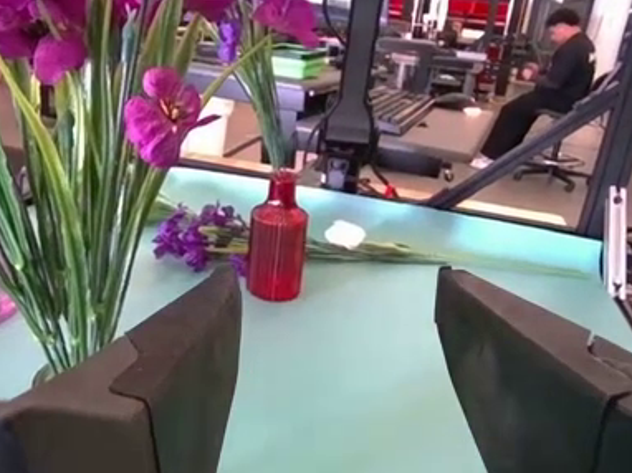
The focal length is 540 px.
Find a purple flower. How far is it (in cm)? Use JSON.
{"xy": [162, 111], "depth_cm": 19.4}
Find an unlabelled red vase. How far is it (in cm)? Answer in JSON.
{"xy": [280, 217], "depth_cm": 52.3}
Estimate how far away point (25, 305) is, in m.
0.202
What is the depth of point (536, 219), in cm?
80.7
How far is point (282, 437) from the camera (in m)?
0.376
